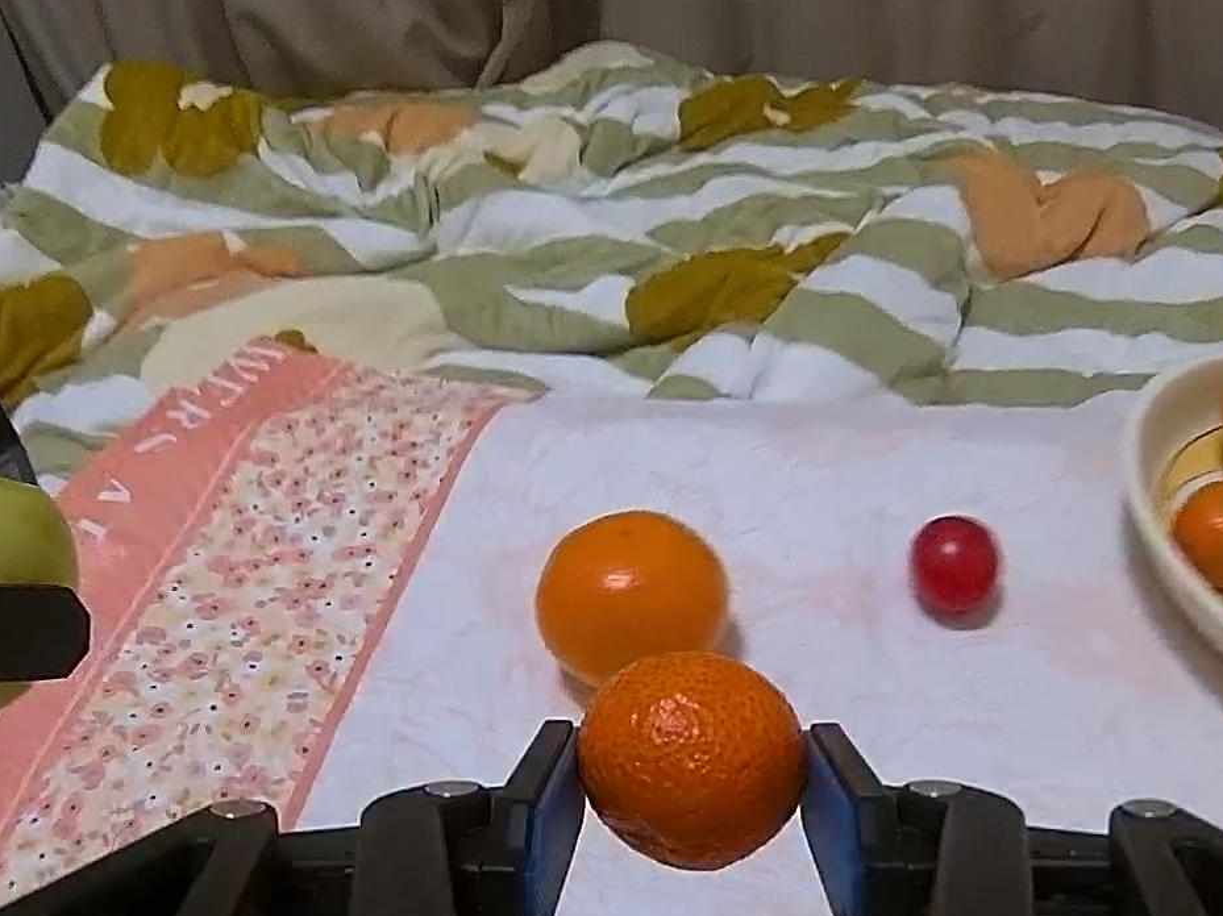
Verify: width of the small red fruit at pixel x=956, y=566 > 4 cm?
no
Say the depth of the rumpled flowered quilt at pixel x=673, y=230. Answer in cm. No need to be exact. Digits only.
95
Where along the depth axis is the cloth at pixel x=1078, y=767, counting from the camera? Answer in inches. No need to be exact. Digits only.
11
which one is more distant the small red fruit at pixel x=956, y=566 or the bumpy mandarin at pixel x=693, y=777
small red fruit
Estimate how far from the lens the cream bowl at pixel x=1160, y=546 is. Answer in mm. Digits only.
287
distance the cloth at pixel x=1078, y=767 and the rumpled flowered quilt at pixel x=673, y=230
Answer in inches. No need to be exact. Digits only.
30
